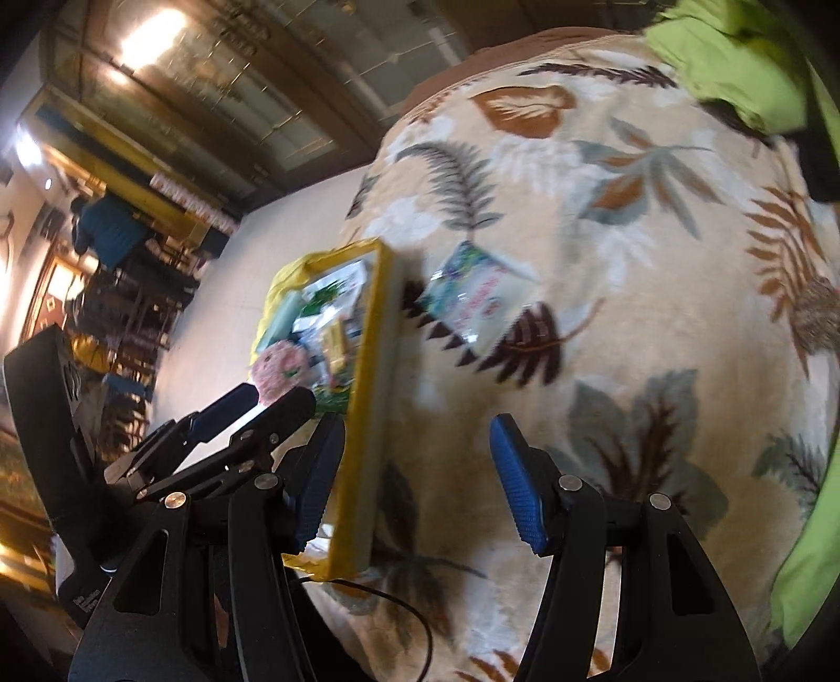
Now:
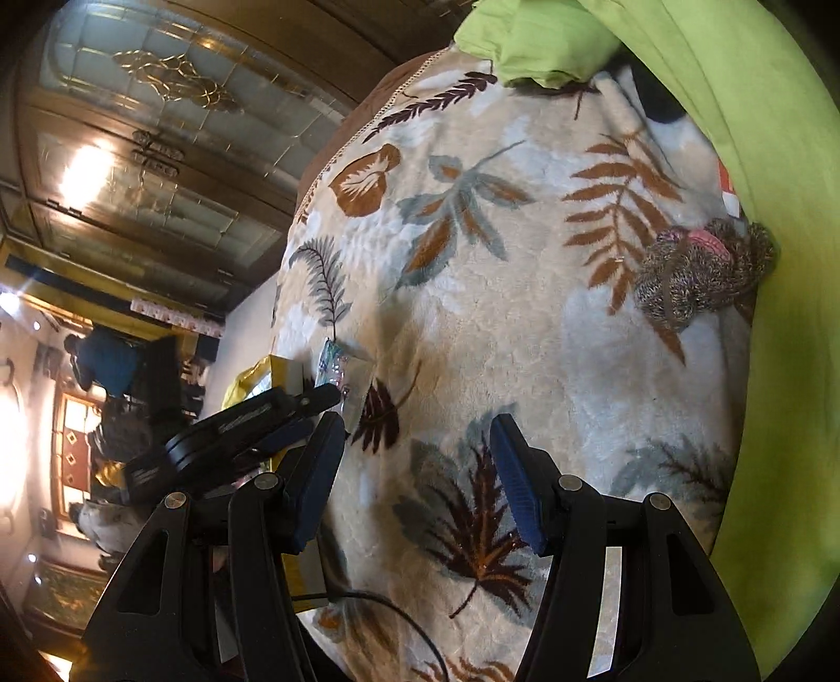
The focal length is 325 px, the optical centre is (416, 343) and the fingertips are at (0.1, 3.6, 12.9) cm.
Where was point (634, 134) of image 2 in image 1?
[804, 197]
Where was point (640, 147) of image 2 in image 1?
[805, 208]
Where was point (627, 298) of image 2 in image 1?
[783, 314]
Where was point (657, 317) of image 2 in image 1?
[812, 335]
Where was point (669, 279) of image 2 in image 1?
[827, 310]
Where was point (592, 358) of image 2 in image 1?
[758, 351]
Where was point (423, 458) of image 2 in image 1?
[586, 405]
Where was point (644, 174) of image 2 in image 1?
[804, 229]
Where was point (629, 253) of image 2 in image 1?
[788, 281]
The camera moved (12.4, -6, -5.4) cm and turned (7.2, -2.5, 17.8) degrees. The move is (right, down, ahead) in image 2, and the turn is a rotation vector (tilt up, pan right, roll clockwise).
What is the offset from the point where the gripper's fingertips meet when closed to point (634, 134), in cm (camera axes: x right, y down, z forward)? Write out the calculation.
Same point in image 1: (804, 197)
Lens distortion: too large to triangulate
Depth ≈ 14.5 cm
Right of the camera ≈ 14.6 cm
Down from the camera ≈ -13.9 cm
Offset = (right, down, depth) - fingertips = (14.6, -13.9, 14.5) - (0.1, 3.6, 12.9) = (14.5, -17.5, 1.6) cm
Is that point where the fingertips would close? no
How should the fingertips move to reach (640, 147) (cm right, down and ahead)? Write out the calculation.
Same point in image 1: (805, 208)
Lens distortion: too large to triangulate
Depth ≈ 14.4 cm
Right of the camera ≈ 14.6 cm
Down from the camera ≈ -12.8 cm
Offset = (right, down, depth) - fingertips = (14.6, -12.8, 14.4) - (0.1, 3.6, 12.9) = (14.5, -16.4, 1.5) cm
Is that point where the fingertips would close? no
